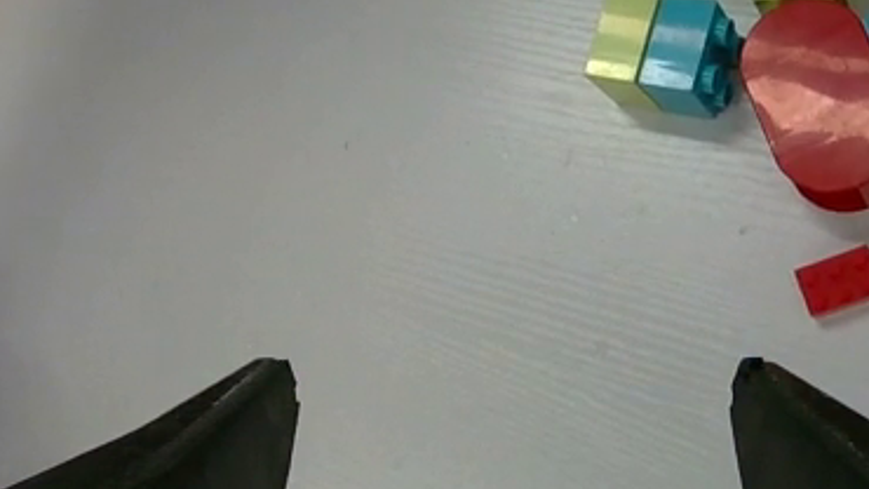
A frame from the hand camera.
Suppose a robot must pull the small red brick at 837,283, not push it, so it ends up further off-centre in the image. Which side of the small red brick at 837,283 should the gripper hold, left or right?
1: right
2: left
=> 1
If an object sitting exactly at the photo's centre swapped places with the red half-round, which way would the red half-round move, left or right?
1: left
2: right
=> 1
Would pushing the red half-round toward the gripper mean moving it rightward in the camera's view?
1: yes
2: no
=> 2
